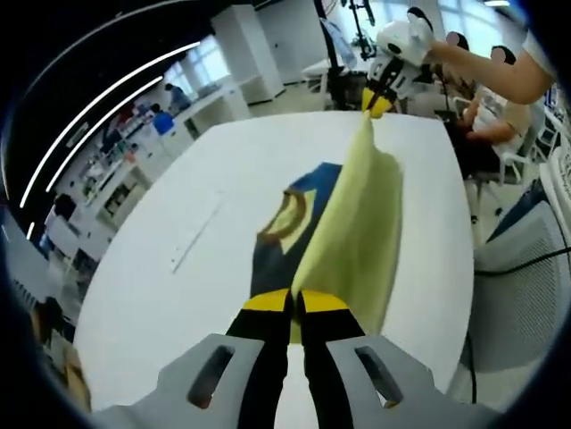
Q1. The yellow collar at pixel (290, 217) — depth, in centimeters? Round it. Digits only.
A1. 37

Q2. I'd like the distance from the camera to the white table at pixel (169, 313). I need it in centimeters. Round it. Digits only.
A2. 29

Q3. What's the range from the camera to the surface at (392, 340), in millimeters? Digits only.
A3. 182

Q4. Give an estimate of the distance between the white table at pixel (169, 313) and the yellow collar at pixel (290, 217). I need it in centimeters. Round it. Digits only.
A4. 33

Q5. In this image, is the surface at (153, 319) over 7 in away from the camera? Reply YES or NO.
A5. YES

